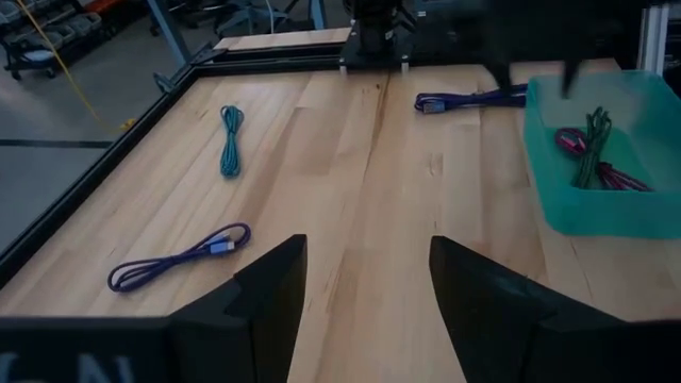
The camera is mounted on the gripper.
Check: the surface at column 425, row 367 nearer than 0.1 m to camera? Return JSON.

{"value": false}

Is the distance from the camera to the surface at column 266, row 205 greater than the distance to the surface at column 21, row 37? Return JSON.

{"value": false}

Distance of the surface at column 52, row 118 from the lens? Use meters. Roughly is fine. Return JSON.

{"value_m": 2.65}

